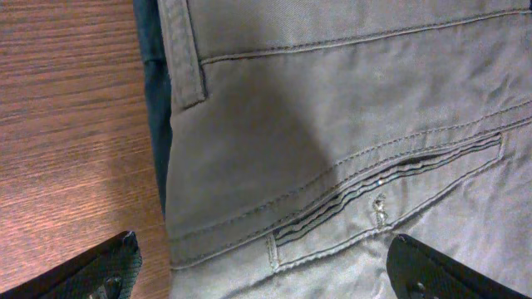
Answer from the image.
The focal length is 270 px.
how far to the grey garment at (352, 107) from the fingertips
Report lengths in inches. Answer in a sentence. -> I'd put it at 2.6 inches.
